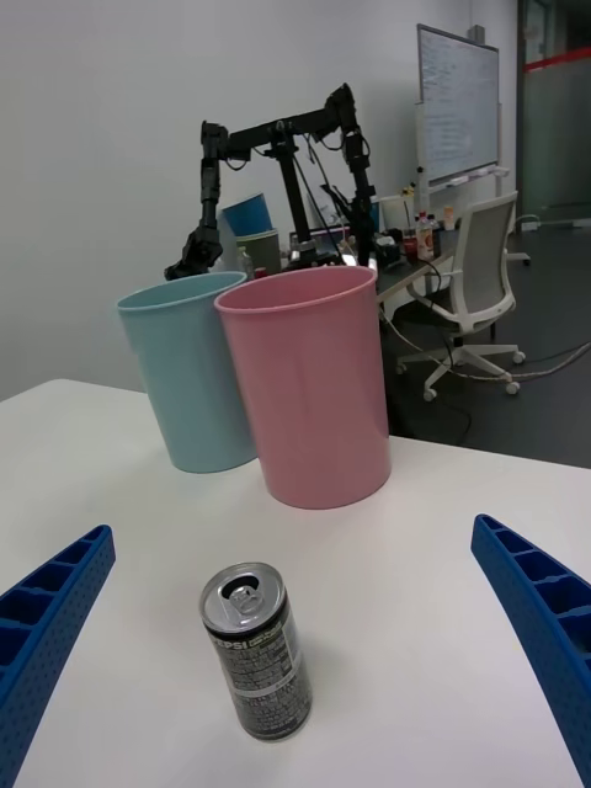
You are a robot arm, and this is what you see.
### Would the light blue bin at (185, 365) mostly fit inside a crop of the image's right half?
no

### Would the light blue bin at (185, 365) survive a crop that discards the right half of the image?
yes

